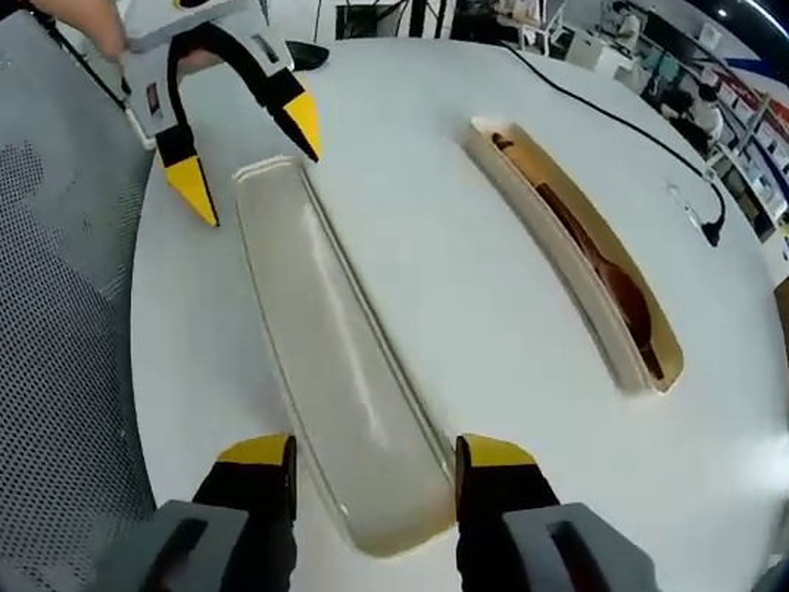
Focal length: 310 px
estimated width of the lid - 5 centimeters
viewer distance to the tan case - 15 centimeters
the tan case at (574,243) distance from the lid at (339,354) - 15 centimeters
